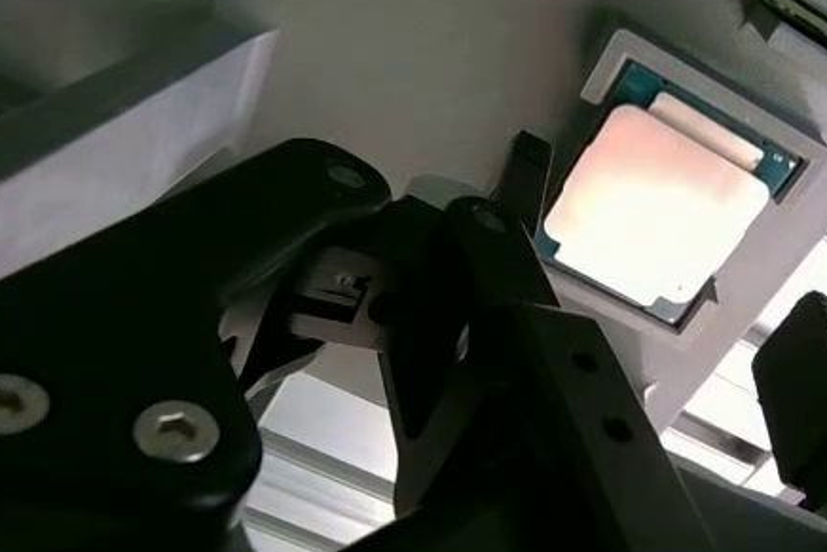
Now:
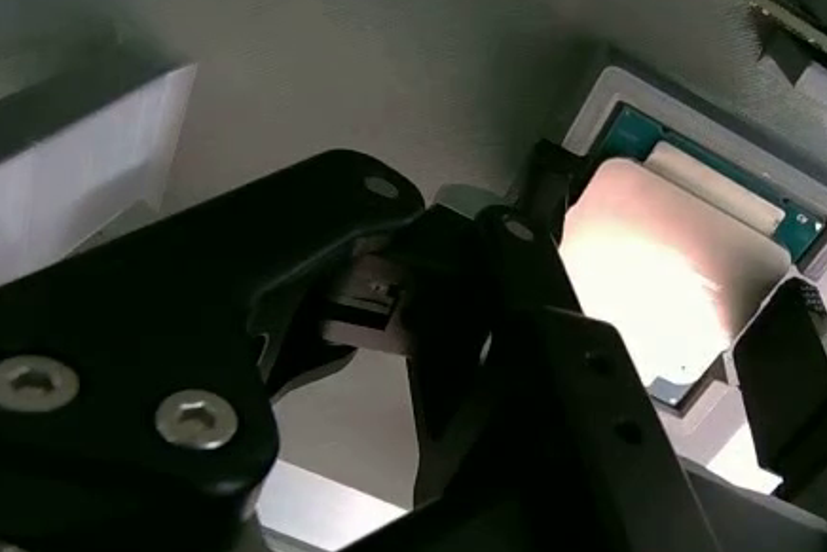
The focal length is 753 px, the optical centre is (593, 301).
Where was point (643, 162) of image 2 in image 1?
[647, 108]
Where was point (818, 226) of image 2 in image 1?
[791, 164]
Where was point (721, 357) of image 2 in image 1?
[712, 279]
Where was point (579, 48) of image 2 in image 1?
[595, 15]
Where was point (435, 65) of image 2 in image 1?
[476, 30]
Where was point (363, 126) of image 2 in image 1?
[415, 82]
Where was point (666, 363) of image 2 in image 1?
[665, 284]
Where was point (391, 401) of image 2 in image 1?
hidden
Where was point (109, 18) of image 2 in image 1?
out of view
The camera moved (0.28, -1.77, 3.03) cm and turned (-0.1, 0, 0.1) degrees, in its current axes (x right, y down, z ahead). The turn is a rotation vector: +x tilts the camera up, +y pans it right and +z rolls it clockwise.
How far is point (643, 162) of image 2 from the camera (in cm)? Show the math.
Match in image 1: (647, 108)
Lens distortion: small
With the camera's turn undone = (647, 108) rotated by (0.1, 0, -0.1) degrees = (647, 107)
Disparity in y = 107 − 162 = -55 px
Pixels from centre = 107 − 301 = -194 px
Depth = (focal length × move down − pixels from centre × move ahead) ÷ disparity = (753 × (-1.77) − (-194) × 3.03) ÷ (-55) = (-1332.81 − (-587.82)) ÷ (-55) = -744.99 ÷ (-55) = 13.5 cm
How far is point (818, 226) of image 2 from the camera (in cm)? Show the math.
Match in image 1: (791, 164)
Lens distortion: small
With the camera's turn undone = (791, 164) rotated by (0.1, 0, -0.1) degrees = (791, 162)
Disparity in y = 162 − 226 = -64 px
Pixels from centre = 162 − 301 = -139 px
Depth = (focal length × move down − pixels from centre × move ahead) ÷ disparity = (753 × (-1.77) − (-139) × 3.03) ÷ (-64) = (-1332.81 − (-421.17)) ÷ (-64) = -911.64 ÷ (-64) = 14.2 cm
